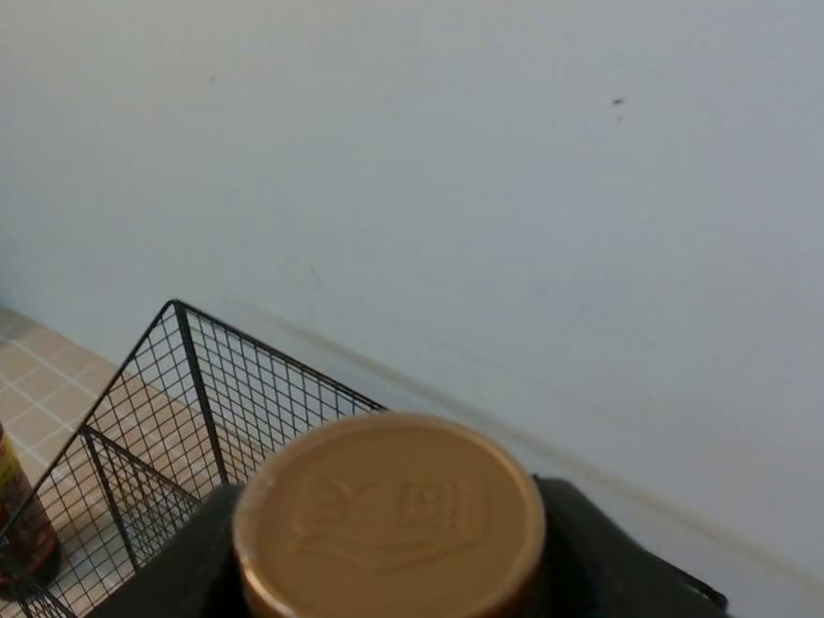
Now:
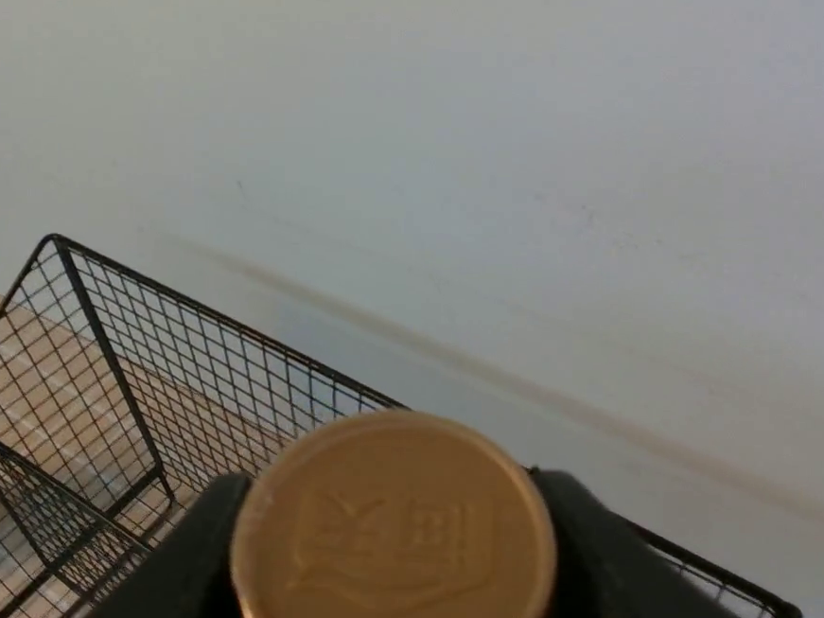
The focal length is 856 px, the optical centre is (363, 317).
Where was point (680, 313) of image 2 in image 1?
[640, 374]
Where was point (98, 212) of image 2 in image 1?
[189, 283]
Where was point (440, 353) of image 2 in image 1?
[461, 404]
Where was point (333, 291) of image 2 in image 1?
[378, 352]
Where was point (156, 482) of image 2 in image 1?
hidden
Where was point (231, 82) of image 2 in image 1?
[310, 189]
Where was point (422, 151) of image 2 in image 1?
[452, 247]
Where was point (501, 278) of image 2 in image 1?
[510, 344]
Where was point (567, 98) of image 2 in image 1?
[555, 215]
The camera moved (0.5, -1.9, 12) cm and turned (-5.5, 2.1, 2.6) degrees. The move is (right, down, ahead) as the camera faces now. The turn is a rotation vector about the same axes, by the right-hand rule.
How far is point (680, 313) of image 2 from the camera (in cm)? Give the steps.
Match in image 1: (640, 374)
Lens distortion: small
Without the rotation = (640, 374) rotated by (5.5, -2.1, -2.6) degrees = (606, 280)
Parallax in x = 606 - 680 = -74 px
Pixels from centre = 606 - 363 = 243 px
Depth = (focal length · move right - pixels from centre · move ahead) / parallax = (856 · 0.5 - 243 · 12) / (-74) = (428 - 2916) / (-74) = -2488 / (-74) = 33.6 cm
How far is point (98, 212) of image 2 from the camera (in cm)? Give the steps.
Match in image 1: (189, 283)
Lens distortion: small
Without the rotation = (189, 283) rotated by (5.5, -2.1, -2.6) degrees = (151, 208)
Parallax in x = 151 - 98 = 53 px
Pixels from centre = 151 - 363 = -212 px
Depth = (focal length · move right - pixels from centre · move ahead) / parallax = (856 · 0.5 - (-212) · 12) / 53 = (428 - (-2544)) / 53 = 2972 / 53 = 56.1 cm
